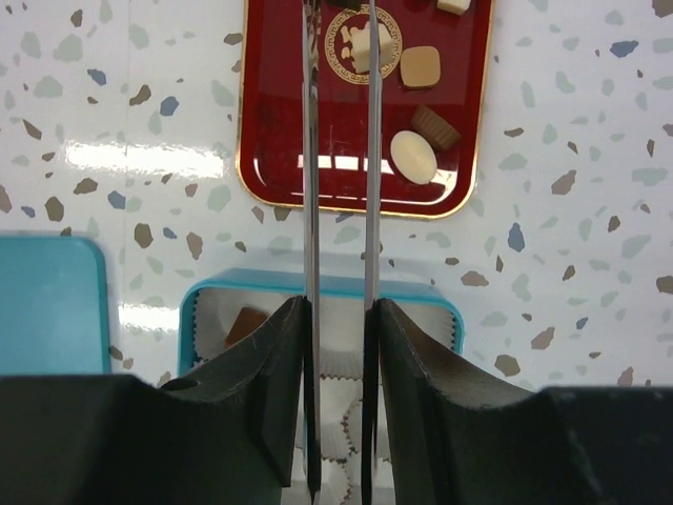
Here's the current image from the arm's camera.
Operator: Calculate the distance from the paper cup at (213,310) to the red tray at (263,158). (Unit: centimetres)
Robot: approx 12.0 centimetres
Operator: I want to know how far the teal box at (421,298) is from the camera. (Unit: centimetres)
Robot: Approximately 26.2 centimetres.
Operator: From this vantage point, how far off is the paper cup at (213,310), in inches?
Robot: 12.3 inches, roughly.
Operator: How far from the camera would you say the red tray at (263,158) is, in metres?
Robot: It's about 0.306 metres away.
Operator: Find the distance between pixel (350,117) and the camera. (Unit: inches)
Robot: Somewhere near 11.9 inches.
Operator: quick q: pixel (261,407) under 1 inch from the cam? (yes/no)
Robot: no
